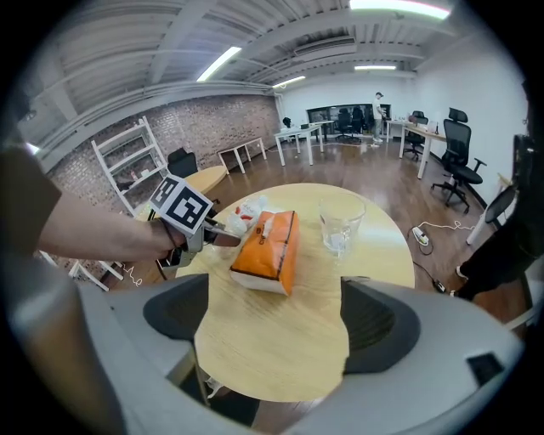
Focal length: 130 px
### what is distance of the spot at 325,272 to the camera
A: 7 cm
B: 21 cm
C: 12 cm
B

### what is distance of the tissue pack at 268,246 to the camera
A: 6 cm
B: 20 cm
C: 3 cm
D: 11 cm
B

### Report the point-to-point distance between the spot at 200,233 and the spot at 372,134.
A: 298 cm
B: 607 cm
C: 1237 cm
D: 146 cm
B

### Which sits closer to the camera, the spot at 372,134 or the spot at 166,195, in this frame?
A: the spot at 166,195
B: the spot at 372,134
A

### Which lies at a shorter distance from the camera: the spot at 264,296 or the spot at 337,138?
A: the spot at 264,296
B: the spot at 337,138
A

### Give the depth of the spot at 200,233 relative to the camera.
A: 7 cm
B: 21 cm
C: 4 cm
D: 12 cm
B

